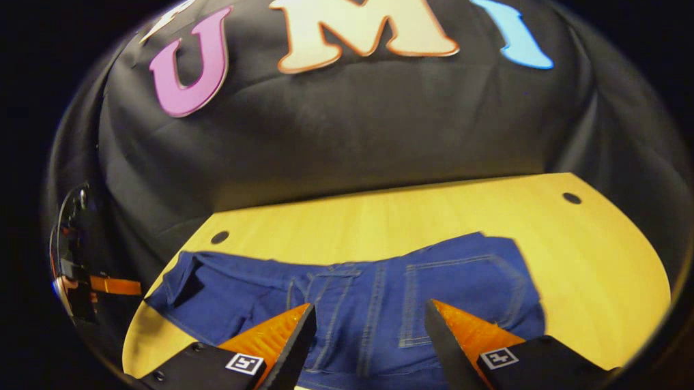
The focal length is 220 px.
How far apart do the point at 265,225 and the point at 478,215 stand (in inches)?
18.82

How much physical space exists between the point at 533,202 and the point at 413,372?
1.451 feet

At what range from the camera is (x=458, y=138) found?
1.376 ft

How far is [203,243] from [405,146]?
582mm

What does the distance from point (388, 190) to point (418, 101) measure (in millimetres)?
246

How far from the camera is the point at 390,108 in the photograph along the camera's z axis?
0.398 meters

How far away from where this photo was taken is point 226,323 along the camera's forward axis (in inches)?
9.23

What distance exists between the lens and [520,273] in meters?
0.168

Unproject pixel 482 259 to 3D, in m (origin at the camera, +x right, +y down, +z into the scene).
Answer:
(0.159, 0.083, 0.212)

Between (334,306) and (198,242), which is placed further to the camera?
(198,242)

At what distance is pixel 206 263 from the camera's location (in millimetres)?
348

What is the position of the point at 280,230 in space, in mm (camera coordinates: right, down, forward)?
(-153, 87, 476)

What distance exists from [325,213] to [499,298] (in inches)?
15.84

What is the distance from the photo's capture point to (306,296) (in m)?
0.251

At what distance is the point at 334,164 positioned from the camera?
48.1cm

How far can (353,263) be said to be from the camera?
30.4 cm

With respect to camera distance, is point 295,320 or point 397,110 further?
point 397,110

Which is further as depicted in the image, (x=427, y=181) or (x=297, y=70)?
(x=427, y=181)

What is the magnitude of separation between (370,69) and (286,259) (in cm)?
43.9

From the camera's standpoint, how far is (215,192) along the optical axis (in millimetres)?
544

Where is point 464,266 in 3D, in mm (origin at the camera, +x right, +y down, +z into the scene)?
(136, 92, 215)

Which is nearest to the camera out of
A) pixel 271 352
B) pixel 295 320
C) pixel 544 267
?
pixel 271 352

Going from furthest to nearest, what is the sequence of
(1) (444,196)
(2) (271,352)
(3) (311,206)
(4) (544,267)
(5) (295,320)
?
(3) (311,206), (1) (444,196), (4) (544,267), (5) (295,320), (2) (271,352)
